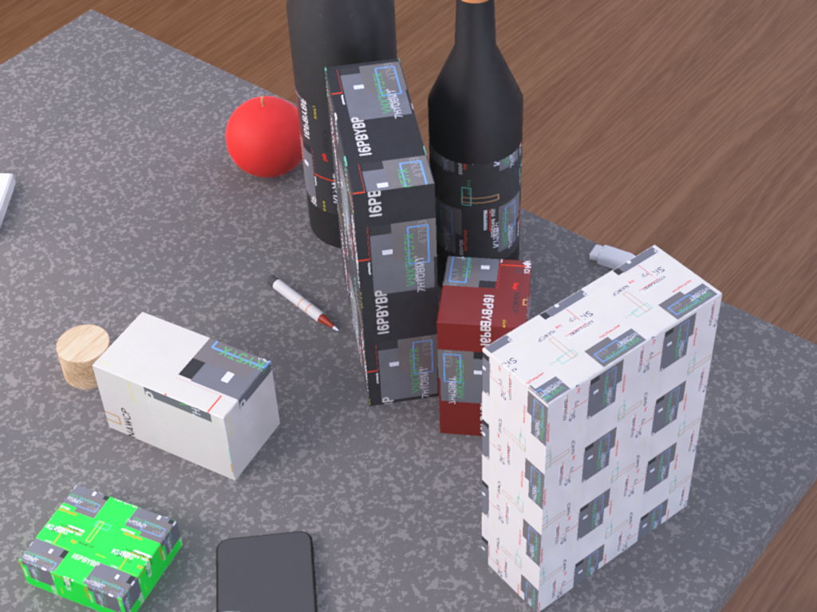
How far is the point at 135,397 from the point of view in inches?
42.88

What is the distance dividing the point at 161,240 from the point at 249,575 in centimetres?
39.2

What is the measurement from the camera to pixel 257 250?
1.29m

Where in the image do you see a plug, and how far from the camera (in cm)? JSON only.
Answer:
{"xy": [609, 256], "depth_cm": 124.7}

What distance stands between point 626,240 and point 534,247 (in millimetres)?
1162

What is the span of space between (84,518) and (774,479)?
1.698 ft

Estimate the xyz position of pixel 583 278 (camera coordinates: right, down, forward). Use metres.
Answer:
(0.154, -0.024, 1.246)

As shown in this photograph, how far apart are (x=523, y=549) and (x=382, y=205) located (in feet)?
0.85

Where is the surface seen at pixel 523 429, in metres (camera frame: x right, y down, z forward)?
(0.072, 0.078, 0.888)

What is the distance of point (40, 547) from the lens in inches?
40.22

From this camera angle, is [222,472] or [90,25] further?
[90,25]

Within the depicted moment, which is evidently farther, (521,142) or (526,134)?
(526,134)

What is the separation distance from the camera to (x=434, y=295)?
1.07m

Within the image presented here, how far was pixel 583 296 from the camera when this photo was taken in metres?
0.91

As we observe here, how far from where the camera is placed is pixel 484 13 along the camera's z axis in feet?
3.47

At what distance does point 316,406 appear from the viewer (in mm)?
1150

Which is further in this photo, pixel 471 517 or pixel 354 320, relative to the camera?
pixel 354 320

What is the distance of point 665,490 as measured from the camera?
1024 millimetres
